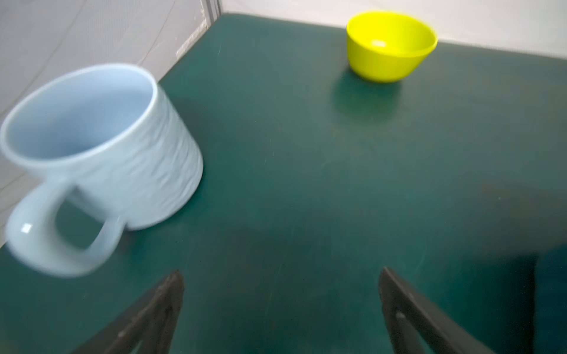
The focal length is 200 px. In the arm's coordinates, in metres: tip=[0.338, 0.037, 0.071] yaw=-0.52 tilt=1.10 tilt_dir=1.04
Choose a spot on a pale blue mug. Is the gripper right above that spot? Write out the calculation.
Pale blue mug: pixel (101, 159)
Going straight down, the gripper lands at: (279, 298)
Error right in the image ≈ -0.101 m
Error up in the image ≈ 0.056 m
Image right, in the arm's axes = (cos(yaw), sin(yaw)) = (cos(-0.52), sin(-0.52)) = (0.868, -0.497)
Image up, in the arm's axes = (-sin(yaw), cos(yaw)) = (0.497, 0.868)
Move = error right * image right + error up * image up = -0.101 * (0.868, -0.497) + 0.056 * (0.497, 0.868) = (-0.060, 0.099) m
Target = tip + move = (0.338, 0.037) + (-0.060, 0.099) = (0.278, 0.136) m
Length of the move = sqrt((-0.060)^2 + 0.099^2) = 0.116 m
Lined up (within 0.02 m)? 0.116 >= 0.02, so no
